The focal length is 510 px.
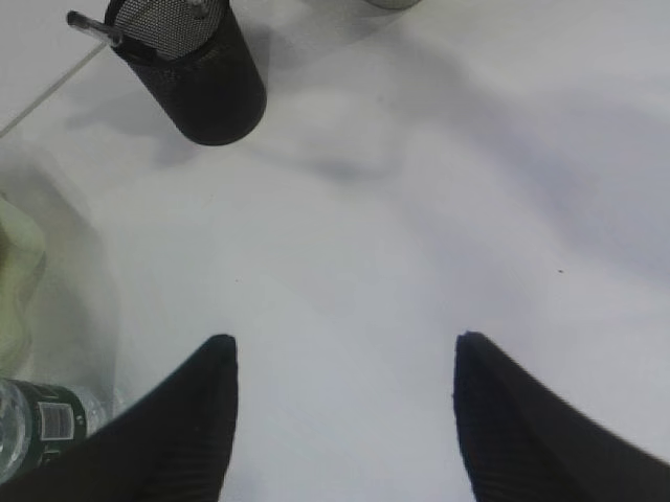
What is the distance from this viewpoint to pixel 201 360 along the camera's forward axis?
0.337 feet

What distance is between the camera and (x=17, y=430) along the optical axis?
0.265 metres

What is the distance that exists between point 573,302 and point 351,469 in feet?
0.589

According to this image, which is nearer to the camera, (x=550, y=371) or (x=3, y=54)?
(x=550, y=371)

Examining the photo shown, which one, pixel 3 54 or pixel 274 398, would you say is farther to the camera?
pixel 3 54

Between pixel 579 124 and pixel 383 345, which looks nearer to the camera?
pixel 383 345

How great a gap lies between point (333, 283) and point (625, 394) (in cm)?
19.6

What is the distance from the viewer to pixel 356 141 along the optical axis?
1.316 ft

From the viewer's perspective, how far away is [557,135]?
384 millimetres

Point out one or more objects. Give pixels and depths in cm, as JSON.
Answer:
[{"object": "pen holder", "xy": [193, 69], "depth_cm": 32.6}]

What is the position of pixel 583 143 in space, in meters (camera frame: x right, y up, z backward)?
(0.181, 0.066, -0.379)

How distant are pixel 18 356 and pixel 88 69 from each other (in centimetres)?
24.5

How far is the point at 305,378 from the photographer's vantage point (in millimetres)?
345

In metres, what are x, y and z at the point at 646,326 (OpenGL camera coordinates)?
(0.199, -0.060, -0.332)

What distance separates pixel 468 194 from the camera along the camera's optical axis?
376mm

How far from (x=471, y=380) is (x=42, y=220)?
40.3 cm

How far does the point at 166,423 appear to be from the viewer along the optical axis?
8.1 cm

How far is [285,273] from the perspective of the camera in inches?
14.63
